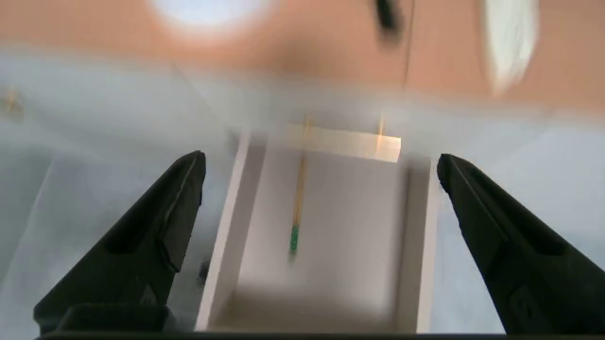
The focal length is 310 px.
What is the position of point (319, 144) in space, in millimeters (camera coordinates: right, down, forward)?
(31, -39, 494)

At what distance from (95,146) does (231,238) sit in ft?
1.61

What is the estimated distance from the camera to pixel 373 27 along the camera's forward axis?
0.34 m

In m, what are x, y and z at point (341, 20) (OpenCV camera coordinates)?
(0.045, -0.165, 0.342)

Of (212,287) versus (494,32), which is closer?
(494,32)

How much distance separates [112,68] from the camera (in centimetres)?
35.5

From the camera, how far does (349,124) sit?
41.7 cm

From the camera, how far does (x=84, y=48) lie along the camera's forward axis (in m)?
0.34

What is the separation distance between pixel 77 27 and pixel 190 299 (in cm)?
68.5

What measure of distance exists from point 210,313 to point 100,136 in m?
0.45

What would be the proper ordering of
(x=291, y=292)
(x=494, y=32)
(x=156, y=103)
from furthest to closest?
1. (x=291, y=292)
2. (x=156, y=103)
3. (x=494, y=32)

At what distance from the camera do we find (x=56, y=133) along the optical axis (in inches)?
27.86

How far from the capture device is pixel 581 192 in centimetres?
55.2

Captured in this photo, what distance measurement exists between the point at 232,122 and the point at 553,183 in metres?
0.55

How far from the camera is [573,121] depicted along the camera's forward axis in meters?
0.33

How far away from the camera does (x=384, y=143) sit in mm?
452

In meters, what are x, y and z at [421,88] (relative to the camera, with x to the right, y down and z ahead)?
(0.122, -0.082, 0.312)

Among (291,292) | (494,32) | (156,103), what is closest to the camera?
(494,32)

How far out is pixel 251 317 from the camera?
24.35 inches

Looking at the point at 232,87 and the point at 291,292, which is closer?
the point at 232,87

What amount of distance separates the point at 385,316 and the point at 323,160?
0.35 m

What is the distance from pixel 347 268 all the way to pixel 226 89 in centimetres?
44.2
